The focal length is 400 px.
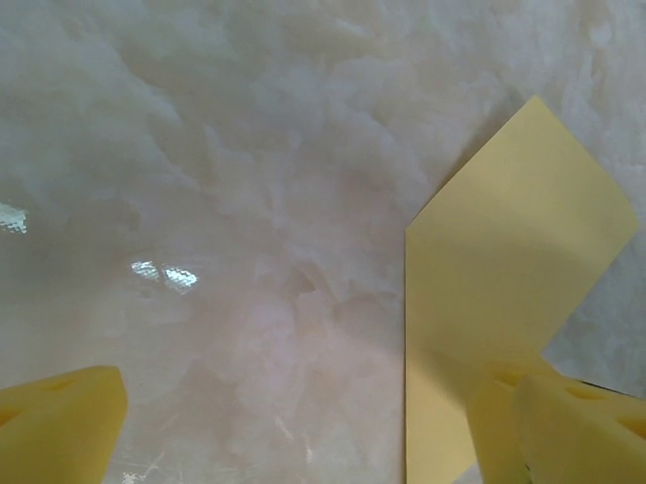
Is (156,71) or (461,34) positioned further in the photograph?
(461,34)

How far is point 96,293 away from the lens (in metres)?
0.126

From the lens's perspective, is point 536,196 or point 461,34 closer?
point 461,34

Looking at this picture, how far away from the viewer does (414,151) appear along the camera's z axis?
18.6 cm

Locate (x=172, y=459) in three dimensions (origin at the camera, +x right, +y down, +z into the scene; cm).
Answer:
(-5.1, 7.6, 13.9)

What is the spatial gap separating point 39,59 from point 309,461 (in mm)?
172

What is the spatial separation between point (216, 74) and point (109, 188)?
5.5 cm

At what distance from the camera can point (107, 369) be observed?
88 millimetres

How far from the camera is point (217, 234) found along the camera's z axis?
0.144m

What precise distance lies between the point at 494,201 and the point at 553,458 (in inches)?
6.12

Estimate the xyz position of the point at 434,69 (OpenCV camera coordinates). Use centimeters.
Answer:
(5.7, -8.5, 19.0)

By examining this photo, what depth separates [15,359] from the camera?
117mm

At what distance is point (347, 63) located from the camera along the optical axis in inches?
6.59

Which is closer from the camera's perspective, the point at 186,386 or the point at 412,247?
the point at 186,386

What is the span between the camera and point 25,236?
0.384 feet

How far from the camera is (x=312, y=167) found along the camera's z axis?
16.1 centimetres

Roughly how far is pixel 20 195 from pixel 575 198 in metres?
0.282
